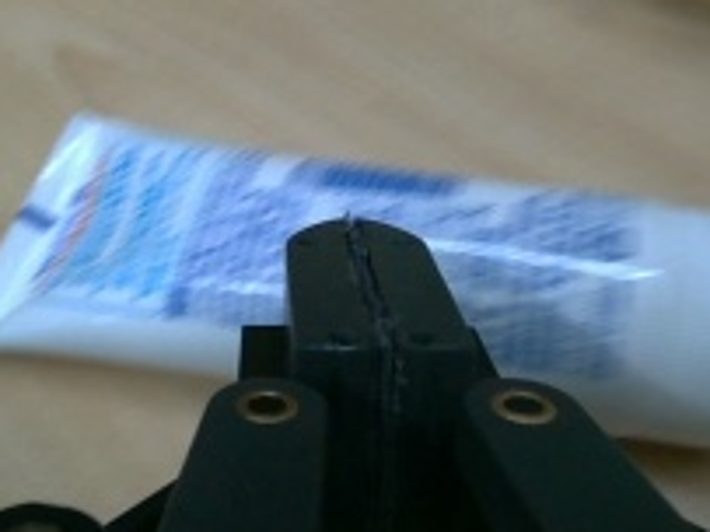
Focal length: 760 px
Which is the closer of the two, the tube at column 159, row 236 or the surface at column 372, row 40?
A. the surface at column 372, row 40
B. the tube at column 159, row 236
B. the tube at column 159, row 236
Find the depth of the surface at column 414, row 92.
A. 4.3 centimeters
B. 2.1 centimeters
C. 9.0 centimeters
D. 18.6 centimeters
D. 18.6 centimeters
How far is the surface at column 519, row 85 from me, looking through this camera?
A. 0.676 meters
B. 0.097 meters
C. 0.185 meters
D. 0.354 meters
C. 0.185 meters
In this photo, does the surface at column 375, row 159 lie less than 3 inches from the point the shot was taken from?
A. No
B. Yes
A. No
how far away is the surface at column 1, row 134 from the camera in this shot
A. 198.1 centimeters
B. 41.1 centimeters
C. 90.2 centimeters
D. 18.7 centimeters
D. 18.7 centimeters
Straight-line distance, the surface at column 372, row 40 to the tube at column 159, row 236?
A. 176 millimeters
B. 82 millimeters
B. 82 millimeters
